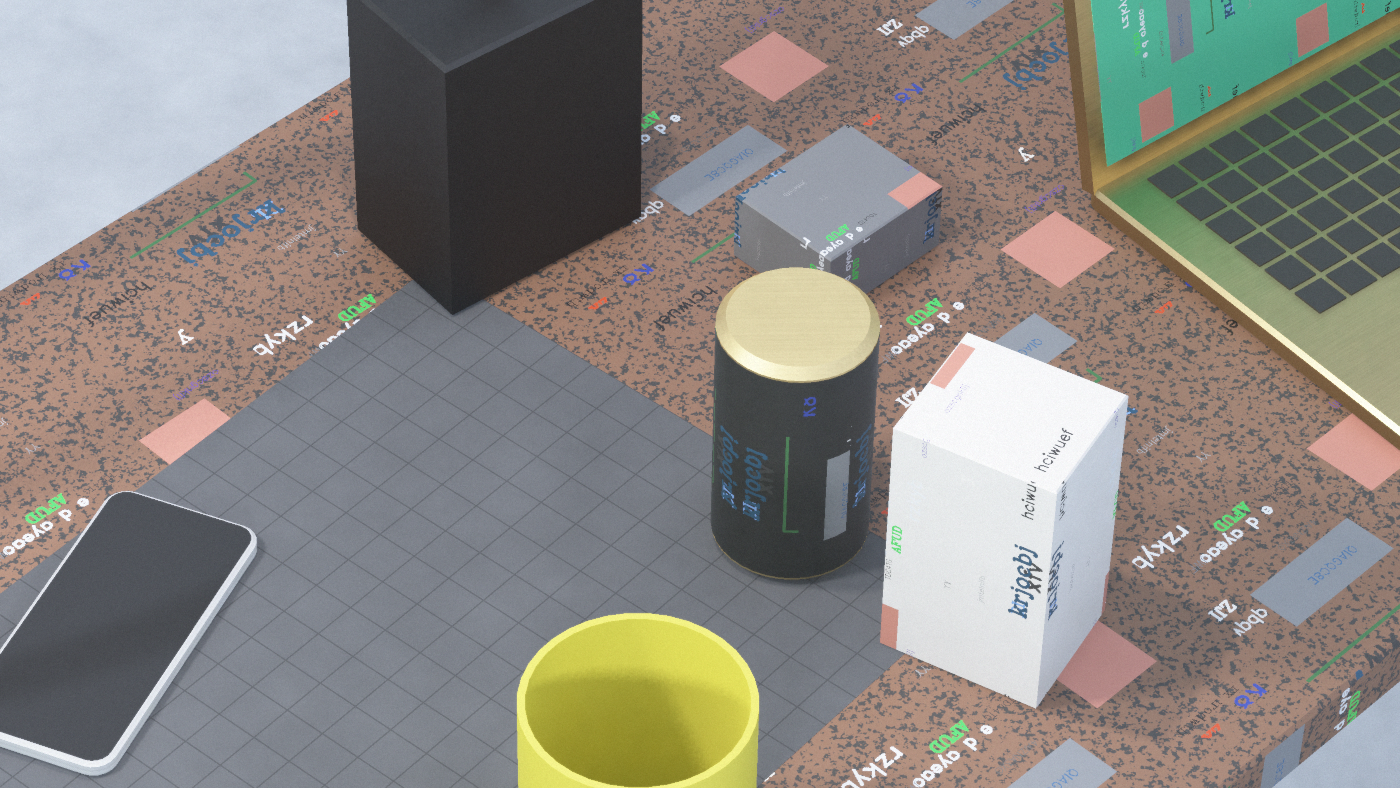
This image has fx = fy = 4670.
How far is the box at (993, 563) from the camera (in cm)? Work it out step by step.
Real size ≈ 14.0 cm
Opposite edges: (980, 684), (1017, 352)
Size in pixels = √((1017 − 980)² + (684 − 352)²) = 334 px
Depth = focal length × real size / size in pixels = 4670 × 14.0 / 334 = 195.7 cm
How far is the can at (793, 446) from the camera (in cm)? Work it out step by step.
Real size ≈ 13.3 cm
Opposite edges: (789, 579), (799, 268)
Size in pixels = √((799 − 789)² + (579 − 268)²) = 311 px
Depth = focal length × real size / size in pixels = 4670 × 13.3 / 311 = 199.7 cm
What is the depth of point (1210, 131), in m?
2.120
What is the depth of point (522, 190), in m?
2.021
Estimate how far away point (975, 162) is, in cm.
212.0
